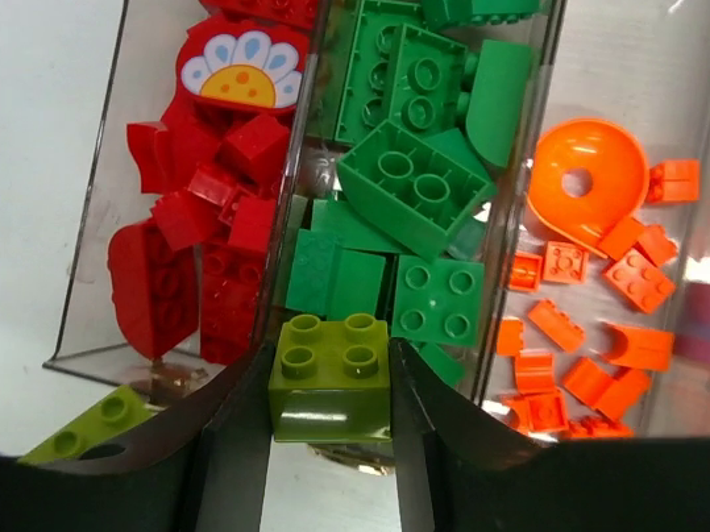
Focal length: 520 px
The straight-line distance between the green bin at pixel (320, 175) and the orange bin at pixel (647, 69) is 14.8 cm.
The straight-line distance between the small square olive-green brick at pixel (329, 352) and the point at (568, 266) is 12.2 cm.
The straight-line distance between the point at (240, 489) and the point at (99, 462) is 3.5 cm.
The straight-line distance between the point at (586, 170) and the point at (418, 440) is 17.2 cm.
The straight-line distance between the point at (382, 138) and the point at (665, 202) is 11.7 cm.
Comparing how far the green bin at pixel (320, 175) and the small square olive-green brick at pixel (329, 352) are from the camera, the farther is the green bin.
